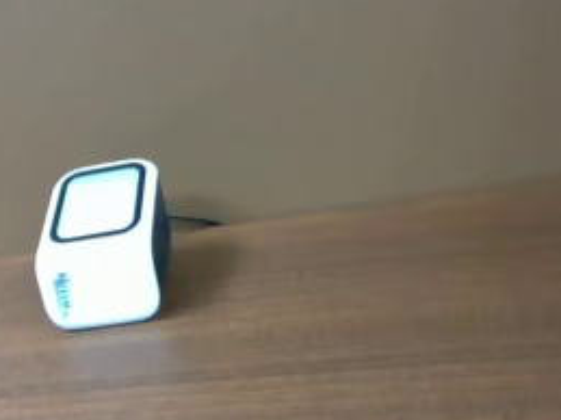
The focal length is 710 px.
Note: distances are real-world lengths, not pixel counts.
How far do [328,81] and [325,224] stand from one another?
119 mm

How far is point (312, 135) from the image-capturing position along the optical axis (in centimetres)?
60.6

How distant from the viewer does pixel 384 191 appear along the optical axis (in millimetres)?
624

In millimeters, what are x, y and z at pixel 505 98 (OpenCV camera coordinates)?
(180, -89, 586)

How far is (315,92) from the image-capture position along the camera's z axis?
0.590 m

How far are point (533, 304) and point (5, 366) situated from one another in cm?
35.9

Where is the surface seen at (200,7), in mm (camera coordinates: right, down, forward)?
(-65, -161, 564)

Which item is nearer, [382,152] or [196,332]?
[196,332]

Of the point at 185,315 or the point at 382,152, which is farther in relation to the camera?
the point at 382,152

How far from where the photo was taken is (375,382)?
402 mm

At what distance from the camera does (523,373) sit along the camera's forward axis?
0.389 m

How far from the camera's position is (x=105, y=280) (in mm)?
492

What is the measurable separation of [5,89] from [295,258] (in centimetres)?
29.2

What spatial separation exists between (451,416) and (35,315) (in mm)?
335

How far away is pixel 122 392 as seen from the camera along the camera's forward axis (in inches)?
16.92

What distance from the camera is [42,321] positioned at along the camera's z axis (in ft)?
1.751

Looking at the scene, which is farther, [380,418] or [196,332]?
[196,332]
